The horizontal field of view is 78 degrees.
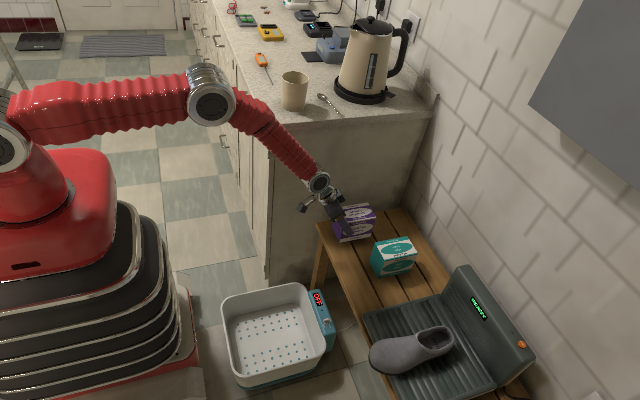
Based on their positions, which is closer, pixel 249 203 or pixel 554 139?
pixel 554 139

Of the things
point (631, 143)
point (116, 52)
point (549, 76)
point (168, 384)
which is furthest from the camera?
point (116, 52)

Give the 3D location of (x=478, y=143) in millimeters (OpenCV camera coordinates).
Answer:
(454, -162, 1139)

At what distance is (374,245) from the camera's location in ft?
4.218

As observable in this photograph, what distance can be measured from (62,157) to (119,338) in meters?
0.493

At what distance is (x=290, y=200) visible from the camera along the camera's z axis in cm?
138.7

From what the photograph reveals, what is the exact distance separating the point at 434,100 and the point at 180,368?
1.204m

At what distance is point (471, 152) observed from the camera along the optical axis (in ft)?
3.846

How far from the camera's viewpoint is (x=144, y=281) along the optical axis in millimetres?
1017

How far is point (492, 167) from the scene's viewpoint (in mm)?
1102

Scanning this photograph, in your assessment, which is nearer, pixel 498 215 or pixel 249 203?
pixel 498 215

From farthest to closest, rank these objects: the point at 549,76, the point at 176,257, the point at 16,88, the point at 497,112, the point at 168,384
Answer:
1. the point at 16,88
2. the point at 176,257
3. the point at 168,384
4. the point at 497,112
5. the point at 549,76

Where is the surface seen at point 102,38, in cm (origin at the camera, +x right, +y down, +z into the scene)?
(-178.6, -132.6, 326.7)

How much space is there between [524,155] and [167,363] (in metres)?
1.212

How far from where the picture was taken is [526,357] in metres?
0.974

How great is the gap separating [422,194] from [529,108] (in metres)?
0.545

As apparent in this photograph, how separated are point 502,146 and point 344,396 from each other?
3.388 feet

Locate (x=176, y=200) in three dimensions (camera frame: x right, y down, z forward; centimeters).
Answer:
(-74.6, 0.3, 206.9)

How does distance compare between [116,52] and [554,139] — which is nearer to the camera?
[554,139]

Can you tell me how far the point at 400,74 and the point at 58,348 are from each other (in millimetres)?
1324

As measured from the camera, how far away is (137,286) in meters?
1.000

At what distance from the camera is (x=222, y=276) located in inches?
69.70

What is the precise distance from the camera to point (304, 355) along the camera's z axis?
151.6cm
